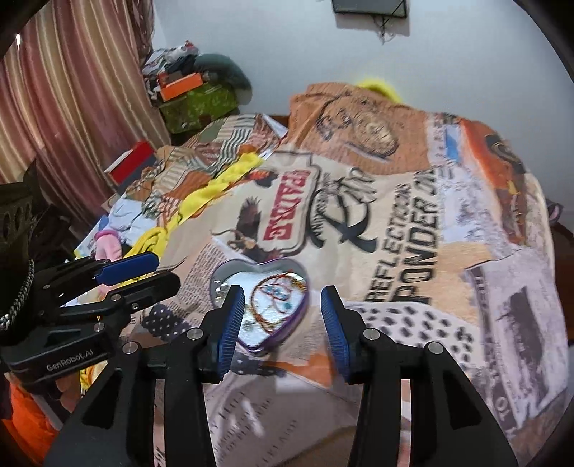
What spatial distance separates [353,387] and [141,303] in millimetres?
161

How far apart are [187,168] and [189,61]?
3.126 feet

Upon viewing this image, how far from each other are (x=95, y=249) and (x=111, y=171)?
437mm

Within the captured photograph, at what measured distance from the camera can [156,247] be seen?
512 millimetres

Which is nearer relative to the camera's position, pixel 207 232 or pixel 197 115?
pixel 207 232

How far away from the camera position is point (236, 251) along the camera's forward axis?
10.99 inches

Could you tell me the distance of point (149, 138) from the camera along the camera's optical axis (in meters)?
1.409

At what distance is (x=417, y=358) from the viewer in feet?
0.205

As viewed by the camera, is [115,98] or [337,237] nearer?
[337,237]

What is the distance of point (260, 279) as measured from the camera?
0.232 metres

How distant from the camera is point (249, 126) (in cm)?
91.6

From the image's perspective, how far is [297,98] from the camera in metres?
0.515

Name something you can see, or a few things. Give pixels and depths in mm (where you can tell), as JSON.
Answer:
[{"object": "tin", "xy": [215, 284], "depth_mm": 221}, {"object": "beaded bracelet", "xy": [276, 295]}, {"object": "red box", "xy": [131, 165], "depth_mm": 919}]

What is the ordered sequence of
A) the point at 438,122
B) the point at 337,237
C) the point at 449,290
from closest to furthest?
1. the point at 449,290
2. the point at 337,237
3. the point at 438,122

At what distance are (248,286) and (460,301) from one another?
217 mm

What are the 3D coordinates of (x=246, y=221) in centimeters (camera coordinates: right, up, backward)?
(-4.5, 2.2, -29.8)

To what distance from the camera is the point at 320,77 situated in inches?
44.09

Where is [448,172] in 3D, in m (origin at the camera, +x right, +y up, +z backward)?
(0.316, 0.122, -0.312)
